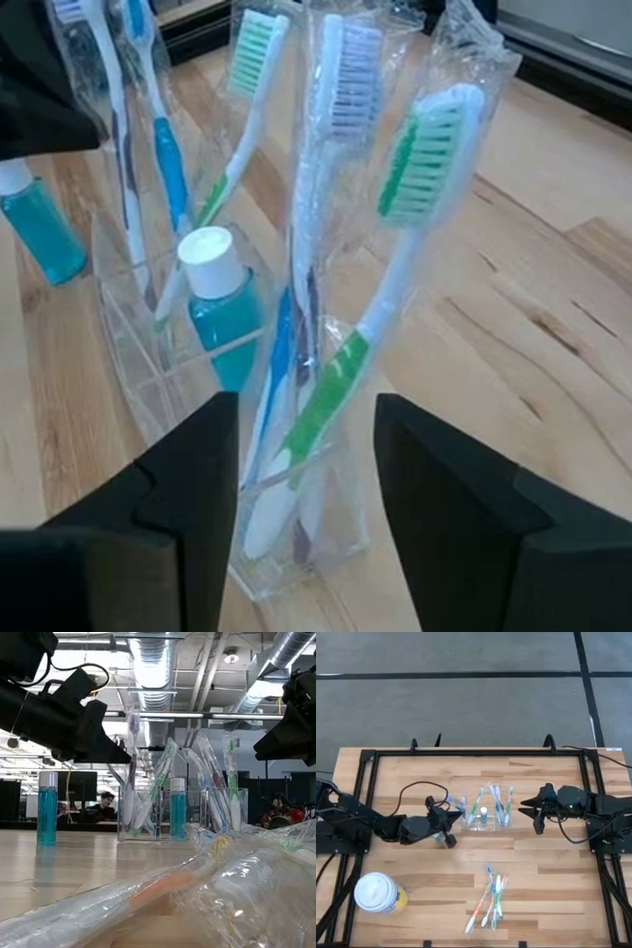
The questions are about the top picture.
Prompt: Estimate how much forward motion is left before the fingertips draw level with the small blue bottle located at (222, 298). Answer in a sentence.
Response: Along where the gripper points, the separation between its tips and the small blue bottle located at (222, 298) is 0.125m.

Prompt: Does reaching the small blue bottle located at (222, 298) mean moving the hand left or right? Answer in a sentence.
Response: With the gripper as reference, the small blue bottle located at (222, 298) sits to the left.

